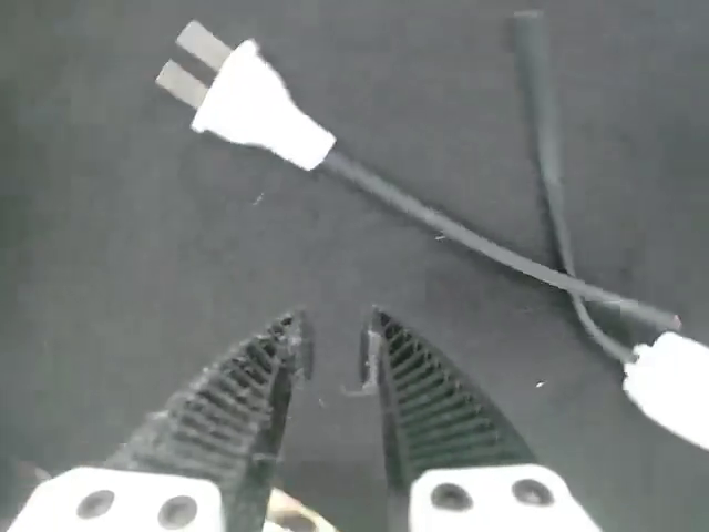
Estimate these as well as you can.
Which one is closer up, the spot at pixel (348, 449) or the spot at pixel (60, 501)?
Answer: The spot at pixel (60, 501) is nearer.
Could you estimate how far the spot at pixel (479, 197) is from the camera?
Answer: The camera is 17.0 centimeters from the spot at pixel (479, 197).
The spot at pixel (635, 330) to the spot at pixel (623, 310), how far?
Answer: Estimated: 1.0 centimeters.
